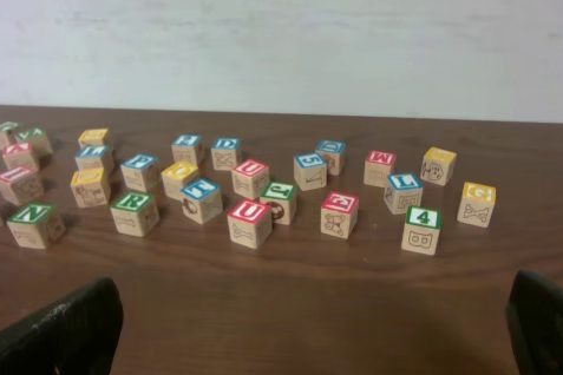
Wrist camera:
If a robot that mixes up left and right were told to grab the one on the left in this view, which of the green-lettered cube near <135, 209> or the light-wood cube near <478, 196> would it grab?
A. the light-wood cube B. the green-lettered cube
A
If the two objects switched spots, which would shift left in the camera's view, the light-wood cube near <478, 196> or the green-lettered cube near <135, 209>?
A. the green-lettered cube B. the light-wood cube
B
